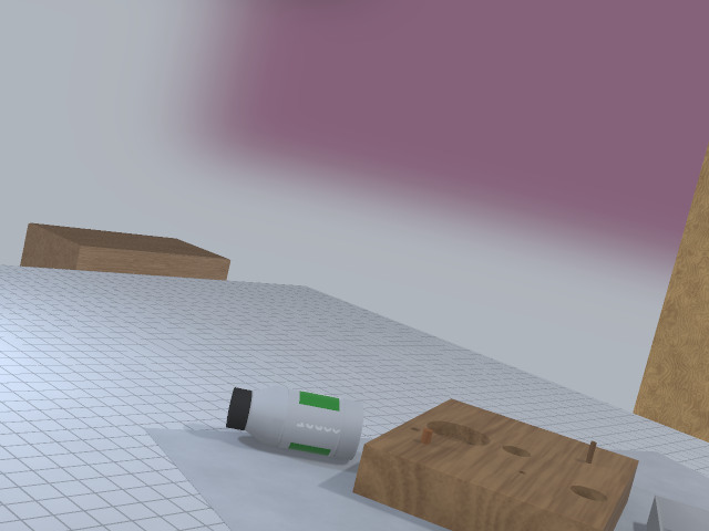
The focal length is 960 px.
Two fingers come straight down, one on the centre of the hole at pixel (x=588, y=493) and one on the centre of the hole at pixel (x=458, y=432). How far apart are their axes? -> Approx. 11.4 cm
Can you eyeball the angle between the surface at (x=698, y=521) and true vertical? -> Approx. 0°
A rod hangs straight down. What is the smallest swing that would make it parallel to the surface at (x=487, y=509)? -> Approx. 0°
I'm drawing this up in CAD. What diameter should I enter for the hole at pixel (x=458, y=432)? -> Approx. 5.1 cm
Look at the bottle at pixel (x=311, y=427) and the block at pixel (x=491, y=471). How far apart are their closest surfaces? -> Approx. 1.9 cm
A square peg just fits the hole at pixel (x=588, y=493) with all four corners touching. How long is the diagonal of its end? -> Approx. 2.6 cm
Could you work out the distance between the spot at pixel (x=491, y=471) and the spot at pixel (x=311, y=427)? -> Approx. 13.3 cm
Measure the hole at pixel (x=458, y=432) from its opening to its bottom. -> Approx. 1.1 cm
